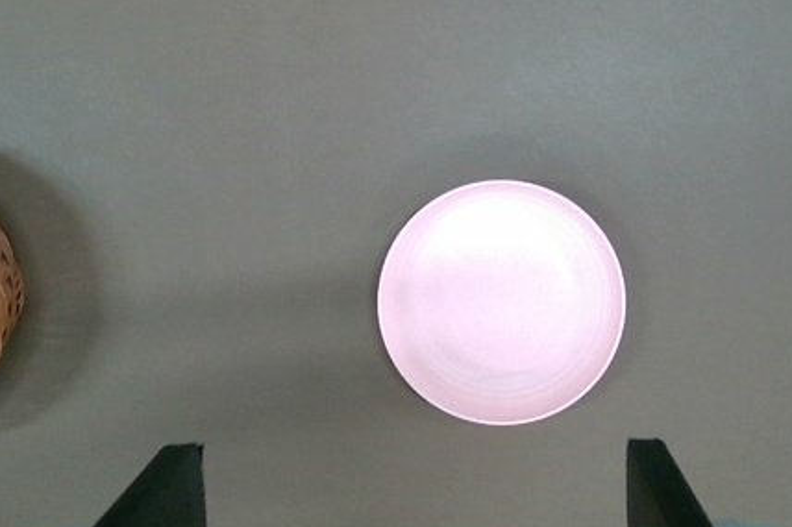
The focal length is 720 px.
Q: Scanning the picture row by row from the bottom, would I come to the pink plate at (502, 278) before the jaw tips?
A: no
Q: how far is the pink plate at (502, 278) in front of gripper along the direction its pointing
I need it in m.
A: 0.416
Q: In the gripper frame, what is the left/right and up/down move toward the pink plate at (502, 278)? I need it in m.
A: 0.046 to the right; 0.058 down
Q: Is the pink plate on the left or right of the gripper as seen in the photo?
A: right
